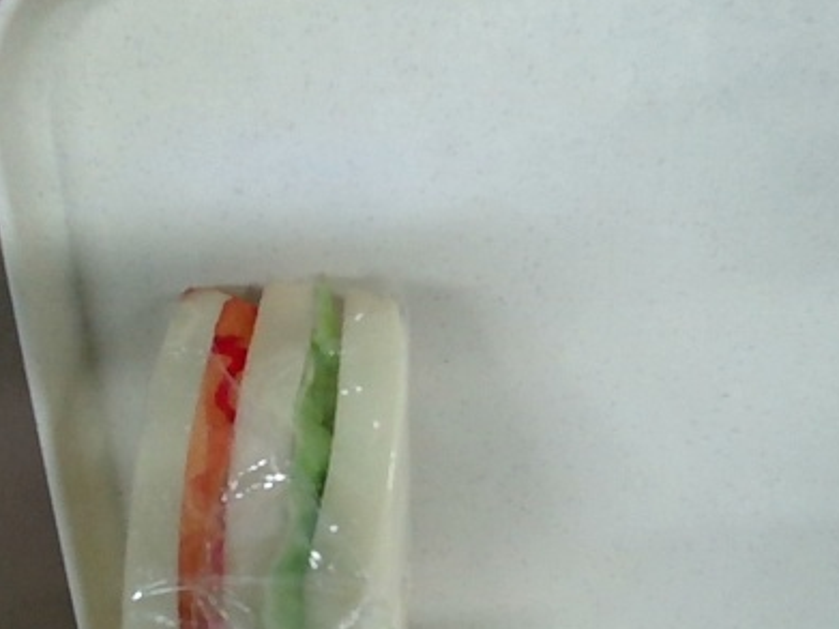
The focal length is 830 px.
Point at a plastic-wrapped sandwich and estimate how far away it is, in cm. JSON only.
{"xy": [260, 619], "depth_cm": 12.9}
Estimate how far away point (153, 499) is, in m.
0.141
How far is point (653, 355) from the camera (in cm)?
18.9
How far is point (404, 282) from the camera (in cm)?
18.4
